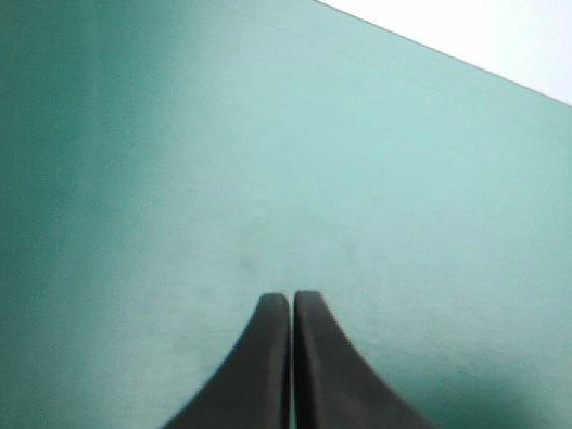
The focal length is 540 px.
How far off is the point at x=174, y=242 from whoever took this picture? 369 mm
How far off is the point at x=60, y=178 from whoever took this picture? 346 mm
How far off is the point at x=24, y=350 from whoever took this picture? 319 mm
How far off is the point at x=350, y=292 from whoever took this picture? 412 mm
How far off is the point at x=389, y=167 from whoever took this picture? 465 mm
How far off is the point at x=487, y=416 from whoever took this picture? 423 mm
